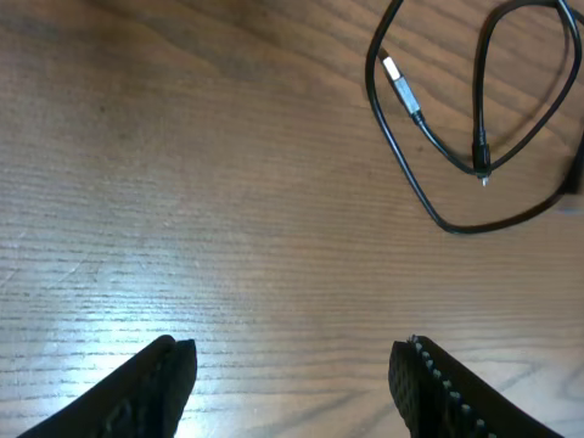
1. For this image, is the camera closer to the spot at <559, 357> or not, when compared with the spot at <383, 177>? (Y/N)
N
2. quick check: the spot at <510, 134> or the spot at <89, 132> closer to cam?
spot at <89, 132>
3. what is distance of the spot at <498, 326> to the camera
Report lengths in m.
0.310
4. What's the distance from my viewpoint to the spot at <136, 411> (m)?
0.071
